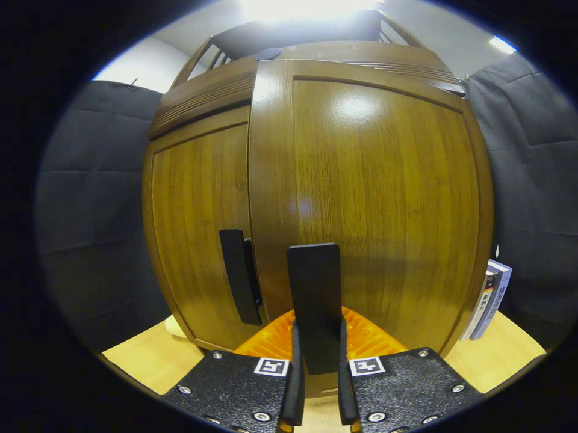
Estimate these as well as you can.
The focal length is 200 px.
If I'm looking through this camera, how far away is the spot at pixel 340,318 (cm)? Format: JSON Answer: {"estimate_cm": 10.2}
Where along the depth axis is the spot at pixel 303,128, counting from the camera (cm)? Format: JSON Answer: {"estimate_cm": 15.2}
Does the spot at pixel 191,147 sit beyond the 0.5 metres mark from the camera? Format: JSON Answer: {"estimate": false}
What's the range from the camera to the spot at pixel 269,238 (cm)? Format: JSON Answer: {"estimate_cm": 14.8}
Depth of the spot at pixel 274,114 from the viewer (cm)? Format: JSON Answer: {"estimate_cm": 14.5}
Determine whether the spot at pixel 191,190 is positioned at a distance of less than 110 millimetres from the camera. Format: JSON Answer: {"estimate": false}
